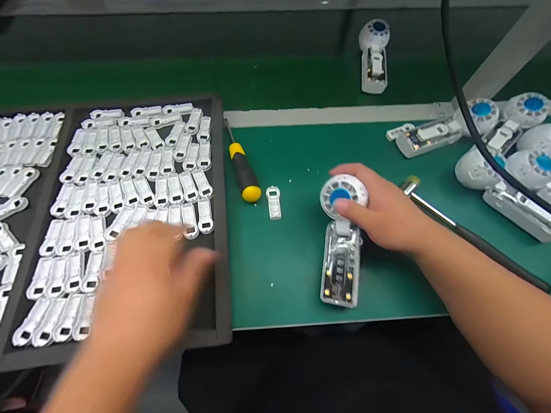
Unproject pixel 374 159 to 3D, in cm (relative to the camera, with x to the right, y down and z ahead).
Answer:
(18.8, -8.9, 45.5)

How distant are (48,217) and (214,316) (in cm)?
30.1

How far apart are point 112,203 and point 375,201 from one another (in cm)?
39.1

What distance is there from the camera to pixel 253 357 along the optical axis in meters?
0.352

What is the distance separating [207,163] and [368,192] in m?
0.263

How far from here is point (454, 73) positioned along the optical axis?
0.695 feet

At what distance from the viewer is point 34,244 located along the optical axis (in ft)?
1.135

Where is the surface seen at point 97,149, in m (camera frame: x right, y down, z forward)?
(-0.310, -0.099, 0.417)

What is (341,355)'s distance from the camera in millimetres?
345

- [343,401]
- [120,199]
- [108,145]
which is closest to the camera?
[343,401]

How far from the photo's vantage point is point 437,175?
414 millimetres

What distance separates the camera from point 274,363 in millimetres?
352

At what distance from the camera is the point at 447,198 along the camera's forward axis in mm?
418

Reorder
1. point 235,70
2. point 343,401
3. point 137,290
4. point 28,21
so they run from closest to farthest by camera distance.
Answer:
1. point 137,290
2. point 343,401
3. point 235,70
4. point 28,21

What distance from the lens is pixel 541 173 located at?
35.5 cm

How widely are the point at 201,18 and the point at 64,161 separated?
420mm

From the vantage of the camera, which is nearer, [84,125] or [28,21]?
[84,125]

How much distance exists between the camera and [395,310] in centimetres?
34.0

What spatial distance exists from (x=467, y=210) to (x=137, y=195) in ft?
1.805

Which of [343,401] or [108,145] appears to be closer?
[343,401]

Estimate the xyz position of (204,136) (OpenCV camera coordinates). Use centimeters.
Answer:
(-12.9, -12.7, 43.4)

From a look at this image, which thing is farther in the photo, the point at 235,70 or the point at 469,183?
the point at 235,70

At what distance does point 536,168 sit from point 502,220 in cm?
8.8
